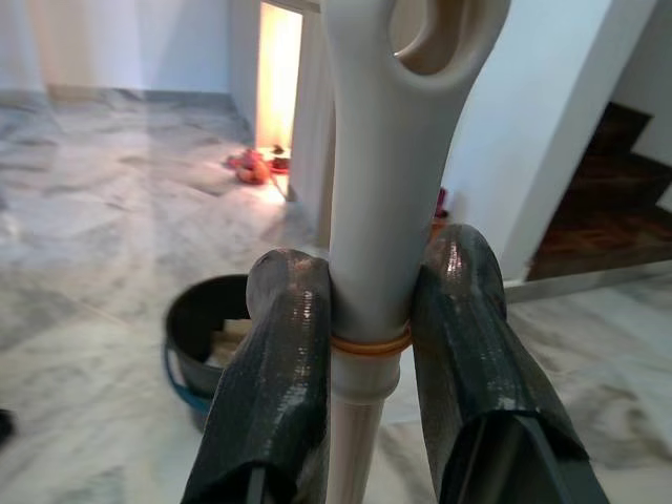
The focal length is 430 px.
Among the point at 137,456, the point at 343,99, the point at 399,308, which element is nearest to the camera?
the point at 343,99

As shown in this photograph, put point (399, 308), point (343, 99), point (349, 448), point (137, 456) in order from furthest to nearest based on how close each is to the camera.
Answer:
point (137, 456), point (349, 448), point (399, 308), point (343, 99)

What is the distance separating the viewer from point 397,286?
0.089m

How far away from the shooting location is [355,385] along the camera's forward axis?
10.5 cm

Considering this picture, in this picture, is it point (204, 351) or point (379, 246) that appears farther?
point (204, 351)

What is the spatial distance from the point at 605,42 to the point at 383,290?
3.898ft

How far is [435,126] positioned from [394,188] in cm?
1.2

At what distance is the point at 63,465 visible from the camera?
0.861 m

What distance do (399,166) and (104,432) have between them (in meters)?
1.063

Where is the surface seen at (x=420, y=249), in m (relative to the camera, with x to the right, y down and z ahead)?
(0.017, 0.000, 0.087)

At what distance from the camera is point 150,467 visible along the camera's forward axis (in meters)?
0.872

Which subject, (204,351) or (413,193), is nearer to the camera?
(413,193)

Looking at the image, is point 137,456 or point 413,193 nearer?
point 413,193

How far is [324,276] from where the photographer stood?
91 mm

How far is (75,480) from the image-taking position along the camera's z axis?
84.6 cm

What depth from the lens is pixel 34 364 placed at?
1.017 meters

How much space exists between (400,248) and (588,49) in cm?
118.0

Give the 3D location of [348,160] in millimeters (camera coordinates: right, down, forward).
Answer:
(2, -16, 75)

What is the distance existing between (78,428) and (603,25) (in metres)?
1.457

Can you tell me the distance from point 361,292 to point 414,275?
0.012m

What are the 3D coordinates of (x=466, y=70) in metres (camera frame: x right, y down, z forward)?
(0.020, -0.028, 0.068)

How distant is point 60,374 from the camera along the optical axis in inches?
39.59

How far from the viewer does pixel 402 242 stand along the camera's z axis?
3.26 inches
